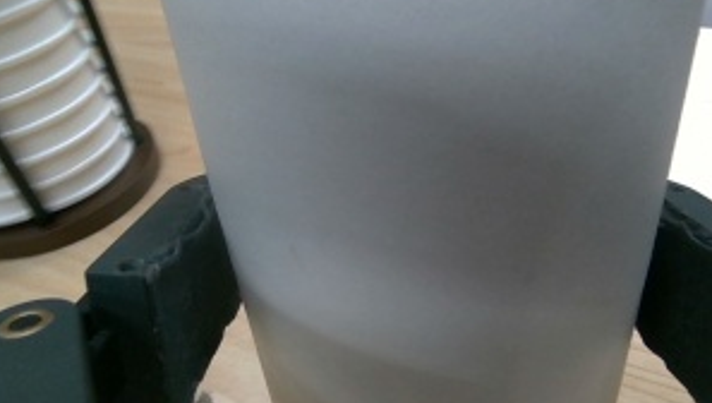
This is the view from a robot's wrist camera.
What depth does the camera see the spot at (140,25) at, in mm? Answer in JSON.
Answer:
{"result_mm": 459}
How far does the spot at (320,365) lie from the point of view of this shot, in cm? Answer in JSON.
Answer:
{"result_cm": 7}
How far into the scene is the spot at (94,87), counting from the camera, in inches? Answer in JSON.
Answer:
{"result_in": 9}
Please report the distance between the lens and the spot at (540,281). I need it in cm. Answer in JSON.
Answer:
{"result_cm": 6}
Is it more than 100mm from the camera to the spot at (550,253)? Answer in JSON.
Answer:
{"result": false}
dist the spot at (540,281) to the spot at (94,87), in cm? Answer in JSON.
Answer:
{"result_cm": 24}
